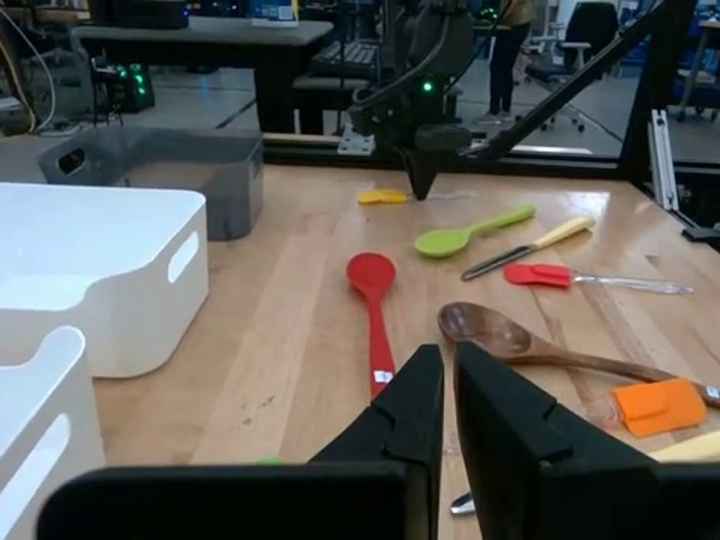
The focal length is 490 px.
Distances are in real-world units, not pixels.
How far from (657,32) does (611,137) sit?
10.707 feet

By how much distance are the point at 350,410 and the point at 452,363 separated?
7.9cm

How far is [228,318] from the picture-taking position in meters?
0.385

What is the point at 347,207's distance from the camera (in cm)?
58.5

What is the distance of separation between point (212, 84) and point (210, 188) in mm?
4524

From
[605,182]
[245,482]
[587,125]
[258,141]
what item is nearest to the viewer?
[245,482]

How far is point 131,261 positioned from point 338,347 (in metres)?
0.200

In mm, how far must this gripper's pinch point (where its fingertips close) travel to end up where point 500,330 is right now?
255

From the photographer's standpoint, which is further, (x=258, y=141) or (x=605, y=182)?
(x=605, y=182)

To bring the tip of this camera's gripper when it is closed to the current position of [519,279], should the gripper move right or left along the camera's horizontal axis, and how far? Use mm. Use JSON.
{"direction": "right", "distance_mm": 128}

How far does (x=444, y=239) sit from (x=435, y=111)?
0.509 ft

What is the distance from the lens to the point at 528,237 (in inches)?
20.49

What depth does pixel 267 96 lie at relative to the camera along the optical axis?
101.8 cm

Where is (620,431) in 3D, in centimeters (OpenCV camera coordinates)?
(16.0, 9.9, 28.4)

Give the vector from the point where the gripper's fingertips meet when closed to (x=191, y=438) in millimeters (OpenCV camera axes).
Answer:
(-115, 76, 175)

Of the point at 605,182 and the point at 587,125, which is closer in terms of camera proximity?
the point at 605,182

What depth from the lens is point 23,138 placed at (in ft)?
11.809

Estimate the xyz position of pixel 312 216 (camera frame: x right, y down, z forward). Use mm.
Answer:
(-53, -61, 561)

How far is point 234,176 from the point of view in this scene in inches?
18.94

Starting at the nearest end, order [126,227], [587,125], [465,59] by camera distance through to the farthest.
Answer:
1. [126,227]
2. [465,59]
3. [587,125]

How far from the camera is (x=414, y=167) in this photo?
0.592 m

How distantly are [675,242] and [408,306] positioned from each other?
1.102 ft

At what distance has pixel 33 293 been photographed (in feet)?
1.365

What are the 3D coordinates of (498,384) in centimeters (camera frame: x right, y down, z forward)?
(2.3, 1.9, 8.0)

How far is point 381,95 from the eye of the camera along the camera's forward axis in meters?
0.532

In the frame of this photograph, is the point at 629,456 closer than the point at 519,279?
Yes

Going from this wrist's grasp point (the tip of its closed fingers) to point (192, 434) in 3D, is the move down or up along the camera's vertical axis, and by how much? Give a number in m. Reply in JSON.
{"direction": "down", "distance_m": 0.075}
